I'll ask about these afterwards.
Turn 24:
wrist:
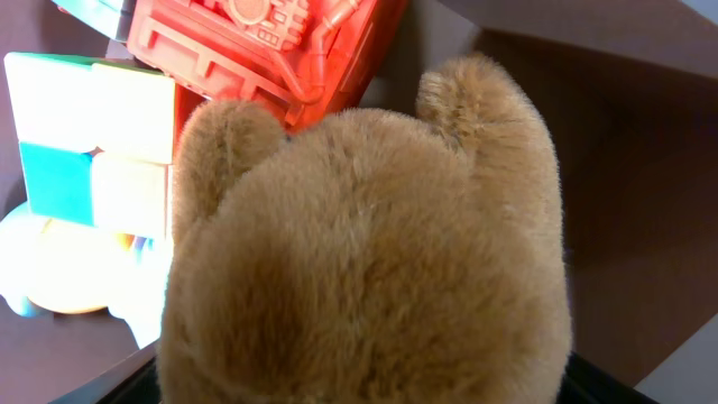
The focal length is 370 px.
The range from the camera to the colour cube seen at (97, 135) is 10.4 cm.
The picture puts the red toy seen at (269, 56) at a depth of 8.7 cm.
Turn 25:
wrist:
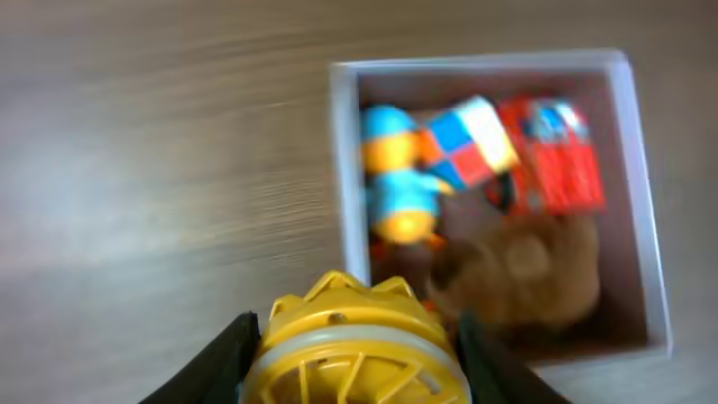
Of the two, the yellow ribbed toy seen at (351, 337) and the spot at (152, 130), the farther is the spot at (152, 130).
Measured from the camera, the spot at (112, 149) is 27.7 cm away.
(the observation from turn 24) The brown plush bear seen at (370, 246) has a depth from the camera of 5.6 cm.
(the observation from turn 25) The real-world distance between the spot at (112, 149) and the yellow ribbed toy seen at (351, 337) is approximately 28.4 cm.
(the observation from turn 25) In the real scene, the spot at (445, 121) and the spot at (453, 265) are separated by 10.9 cm, point to point.
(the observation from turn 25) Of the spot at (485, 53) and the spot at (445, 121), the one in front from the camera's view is the spot at (445, 121).
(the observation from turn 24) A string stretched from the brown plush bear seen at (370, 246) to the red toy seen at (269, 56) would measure 5.7 cm.
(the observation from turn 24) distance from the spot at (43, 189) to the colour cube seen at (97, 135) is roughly 2.8 cm
